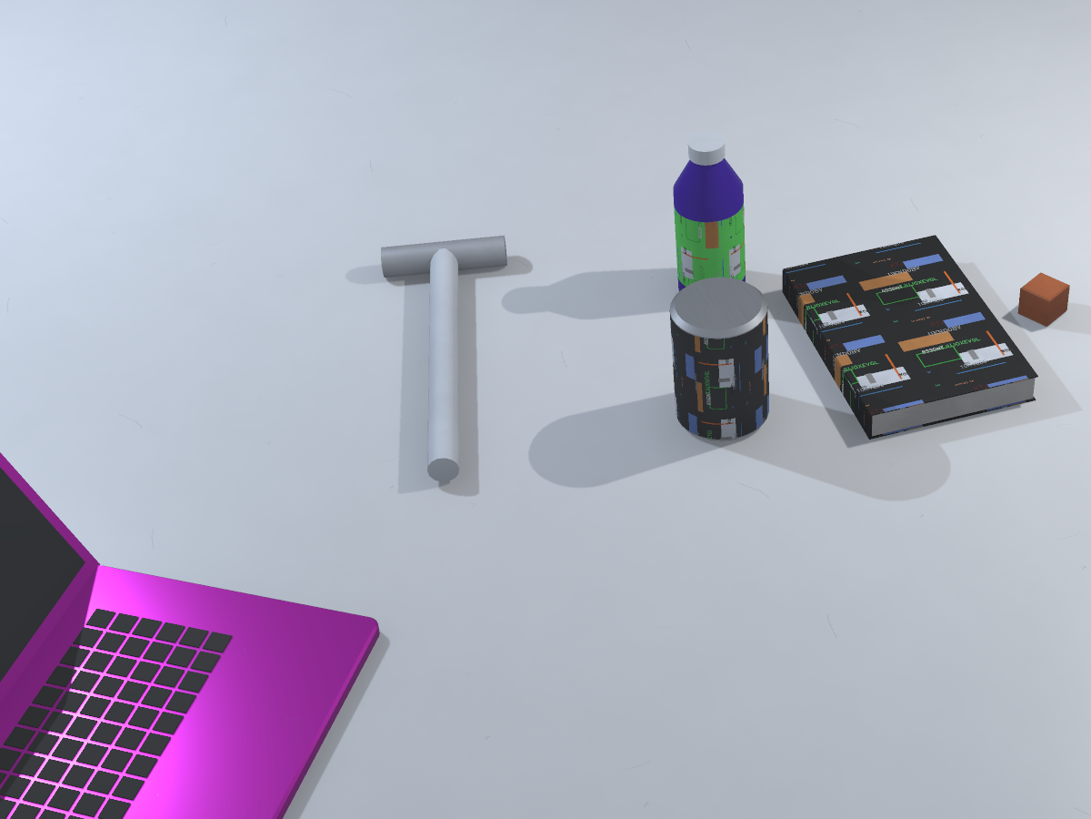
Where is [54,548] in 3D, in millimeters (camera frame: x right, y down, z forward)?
(-361, 102, 1362)

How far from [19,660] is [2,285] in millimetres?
502

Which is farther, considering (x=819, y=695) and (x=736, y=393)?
(x=736, y=393)

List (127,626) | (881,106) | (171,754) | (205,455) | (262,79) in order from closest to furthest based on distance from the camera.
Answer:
(171,754) → (127,626) → (205,455) → (881,106) → (262,79)

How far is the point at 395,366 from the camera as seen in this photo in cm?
156.1

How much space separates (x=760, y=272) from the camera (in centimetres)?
161.4

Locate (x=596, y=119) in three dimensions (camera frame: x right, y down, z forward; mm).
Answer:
(51, -285, 1829)

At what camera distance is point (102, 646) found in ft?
4.350

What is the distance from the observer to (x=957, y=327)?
4.901ft

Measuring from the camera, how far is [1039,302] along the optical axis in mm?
1513

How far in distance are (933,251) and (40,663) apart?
31.41 inches

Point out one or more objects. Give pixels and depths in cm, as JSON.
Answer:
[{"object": "bottle", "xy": [708, 214], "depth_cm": 152.2}, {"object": "hammer", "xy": [444, 331], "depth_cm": 154.9}]

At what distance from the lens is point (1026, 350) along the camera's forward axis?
1.502m

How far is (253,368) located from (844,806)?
65.8 cm

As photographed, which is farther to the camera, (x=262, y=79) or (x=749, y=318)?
(x=262, y=79)

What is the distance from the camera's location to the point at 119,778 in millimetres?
1234

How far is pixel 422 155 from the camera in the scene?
180.8cm

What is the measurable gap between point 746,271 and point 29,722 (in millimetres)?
714
